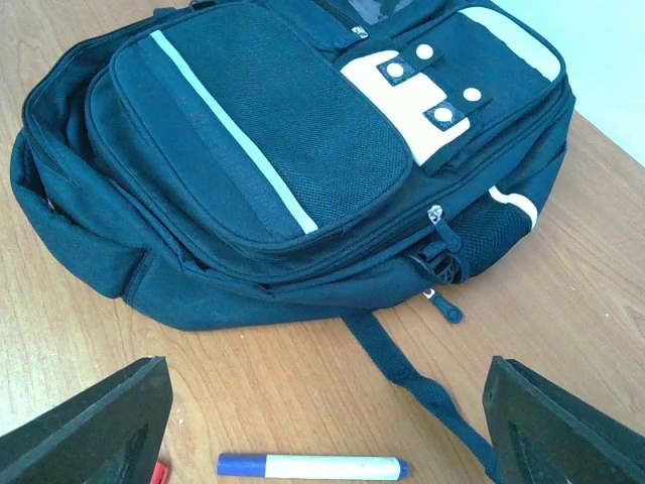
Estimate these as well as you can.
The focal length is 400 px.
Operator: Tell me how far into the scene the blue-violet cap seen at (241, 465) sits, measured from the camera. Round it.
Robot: That's 0.24 meters.
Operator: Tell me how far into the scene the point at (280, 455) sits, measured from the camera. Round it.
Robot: That's 0.25 meters.
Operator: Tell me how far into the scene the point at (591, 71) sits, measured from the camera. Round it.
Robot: That's 0.50 meters.
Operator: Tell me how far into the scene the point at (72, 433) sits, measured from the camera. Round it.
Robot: That's 0.06 meters.
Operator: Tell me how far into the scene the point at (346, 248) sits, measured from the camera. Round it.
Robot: That's 0.28 meters.
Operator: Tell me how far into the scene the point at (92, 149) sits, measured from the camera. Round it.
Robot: That's 0.29 meters.
